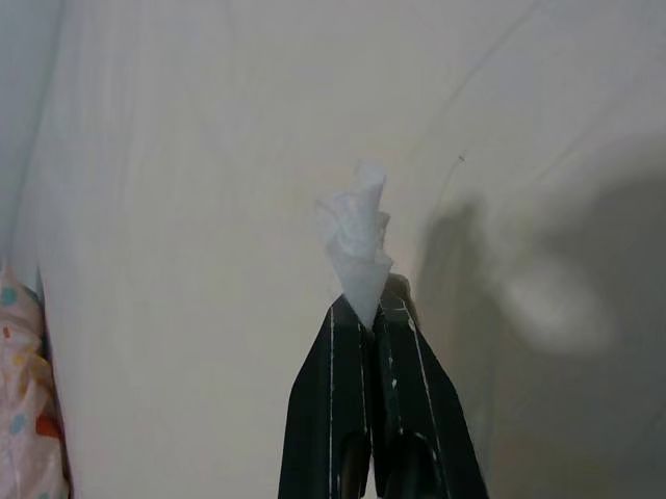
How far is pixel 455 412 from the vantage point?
0.223ft

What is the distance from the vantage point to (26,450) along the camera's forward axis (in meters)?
0.611

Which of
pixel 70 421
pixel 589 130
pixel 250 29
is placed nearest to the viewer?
pixel 589 130

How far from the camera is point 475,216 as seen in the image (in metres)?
0.142

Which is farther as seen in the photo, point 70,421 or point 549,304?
point 70,421

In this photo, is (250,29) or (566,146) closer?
(566,146)

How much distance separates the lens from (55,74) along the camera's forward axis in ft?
2.930

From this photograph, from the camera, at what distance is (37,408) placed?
0.649 meters

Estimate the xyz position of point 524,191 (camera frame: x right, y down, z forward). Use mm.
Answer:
(59, -17, 130)

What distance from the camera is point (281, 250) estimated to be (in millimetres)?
239

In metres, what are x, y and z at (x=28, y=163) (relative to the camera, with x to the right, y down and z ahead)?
(-0.665, -0.184, 0.929)

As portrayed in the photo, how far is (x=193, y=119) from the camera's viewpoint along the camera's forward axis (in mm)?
342

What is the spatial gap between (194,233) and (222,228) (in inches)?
1.92

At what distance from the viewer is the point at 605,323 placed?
0.370ft

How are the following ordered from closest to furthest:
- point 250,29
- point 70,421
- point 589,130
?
point 589,130
point 250,29
point 70,421

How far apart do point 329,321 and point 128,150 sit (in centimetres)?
47.1

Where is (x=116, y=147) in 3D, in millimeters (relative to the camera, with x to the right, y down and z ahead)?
(-263, -123, 516)

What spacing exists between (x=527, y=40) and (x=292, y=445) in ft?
0.444

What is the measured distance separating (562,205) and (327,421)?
0.315 ft

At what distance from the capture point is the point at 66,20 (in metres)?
0.866

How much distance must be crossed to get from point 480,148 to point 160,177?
1.075 feet

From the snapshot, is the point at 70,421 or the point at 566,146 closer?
the point at 566,146

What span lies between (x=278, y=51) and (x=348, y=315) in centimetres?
21.6
